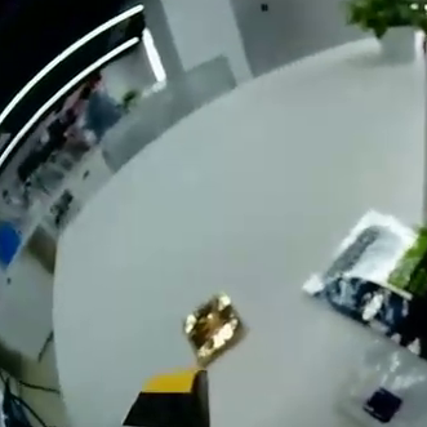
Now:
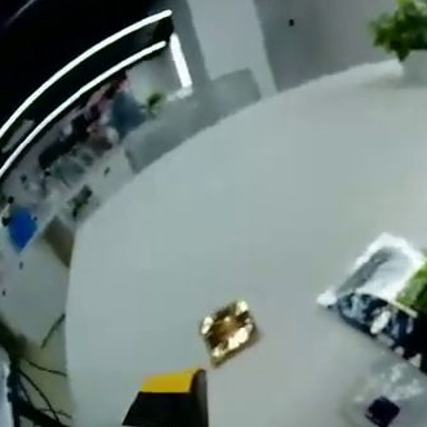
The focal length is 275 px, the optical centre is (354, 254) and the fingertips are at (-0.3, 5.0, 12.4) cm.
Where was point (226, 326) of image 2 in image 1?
[210, 323]
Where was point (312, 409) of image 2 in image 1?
[307, 407]
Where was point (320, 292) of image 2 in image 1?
[306, 279]
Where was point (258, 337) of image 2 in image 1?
[244, 332]
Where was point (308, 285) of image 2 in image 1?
[293, 273]
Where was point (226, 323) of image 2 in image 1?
[209, 320]
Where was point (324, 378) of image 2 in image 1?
[317, 372]
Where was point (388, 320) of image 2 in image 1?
[381, 304]
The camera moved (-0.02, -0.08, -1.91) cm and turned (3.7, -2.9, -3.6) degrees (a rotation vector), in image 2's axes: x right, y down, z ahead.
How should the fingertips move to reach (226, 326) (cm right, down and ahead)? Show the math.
In image 1: (210, 323)
Lens distortion: too large to triangulate
Depth by eye ≈ 26.7 cm
Right of the camera ≈ -13.8 cm
Down from the camera ≈ 7.8 cm
From the fingertips = (right, down, depth) - fingertips = (-13.8, 7.8, 26.7) - (-0.3, 5.0, 12.4) = (-13.5, 2.8, 14.3) cm
Would the fingertips close on that exact spot? no
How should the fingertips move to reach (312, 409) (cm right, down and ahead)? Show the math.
In image 1: (307, 407)
Lens distortion: too large to triangulate
Depth by eye ≈ 19.9 cm
Right of the camera ≈ -3.4 cm
Down from the camera ≈ 12.8 cm
From the fingertips = (right, down, depth) - fingertips = (-3.4, 12.8, 19.9) - (-0.3, 5.0, 12.4) = (-3.1, 7.8, 7.5) cm
Would the fingertips close on that exact spot? no
